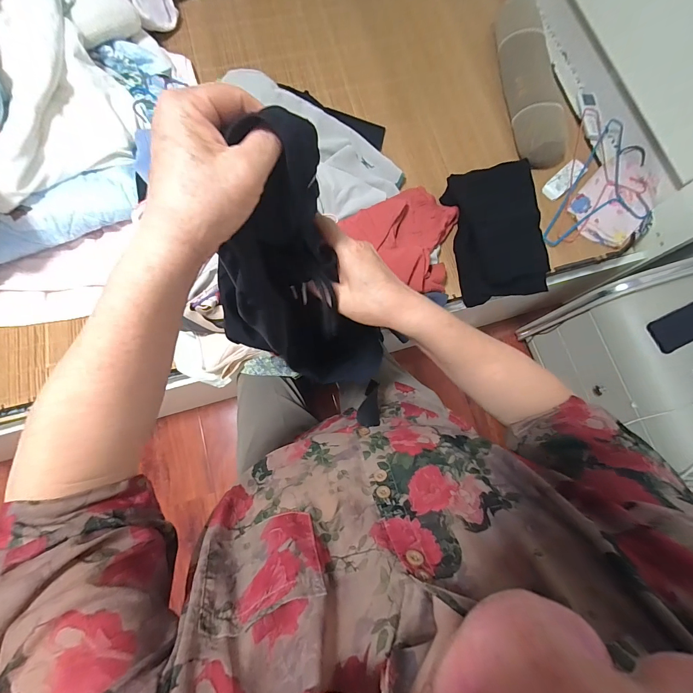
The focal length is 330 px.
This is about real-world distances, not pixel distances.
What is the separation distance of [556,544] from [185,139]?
34.4 cm

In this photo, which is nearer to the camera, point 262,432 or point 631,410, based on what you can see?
point 262,432

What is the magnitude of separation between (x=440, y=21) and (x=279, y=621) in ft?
4.891

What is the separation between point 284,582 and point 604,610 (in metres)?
0.192

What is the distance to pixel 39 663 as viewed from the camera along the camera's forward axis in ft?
0.569

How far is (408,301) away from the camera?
1.026 feet

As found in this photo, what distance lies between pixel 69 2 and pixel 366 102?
0.720 m

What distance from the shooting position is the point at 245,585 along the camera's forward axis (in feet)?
0.777

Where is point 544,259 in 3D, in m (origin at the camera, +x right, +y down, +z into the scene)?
(0.491, -0.215, 0.826)

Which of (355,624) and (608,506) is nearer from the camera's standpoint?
(355,624)

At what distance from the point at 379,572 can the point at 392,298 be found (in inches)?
8.49

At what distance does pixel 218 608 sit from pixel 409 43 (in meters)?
1.413

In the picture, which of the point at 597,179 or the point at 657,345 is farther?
the point at 597,179

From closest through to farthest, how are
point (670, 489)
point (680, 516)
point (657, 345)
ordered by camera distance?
point (680, 516) → point (670, 489) → point (657, 345)

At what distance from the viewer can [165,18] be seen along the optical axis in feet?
3.048

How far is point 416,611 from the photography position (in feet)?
0.675

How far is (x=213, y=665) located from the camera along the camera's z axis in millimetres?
185

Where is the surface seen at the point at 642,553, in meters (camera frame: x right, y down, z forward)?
(0.180, 0.126, 0.202)

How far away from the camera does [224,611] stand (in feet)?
0.712

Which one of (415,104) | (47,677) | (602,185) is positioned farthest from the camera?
(415,104)

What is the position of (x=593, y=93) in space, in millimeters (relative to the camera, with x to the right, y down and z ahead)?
(720, -736, 971)

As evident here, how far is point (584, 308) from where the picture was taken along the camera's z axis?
2.937 ft

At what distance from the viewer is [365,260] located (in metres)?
0.311
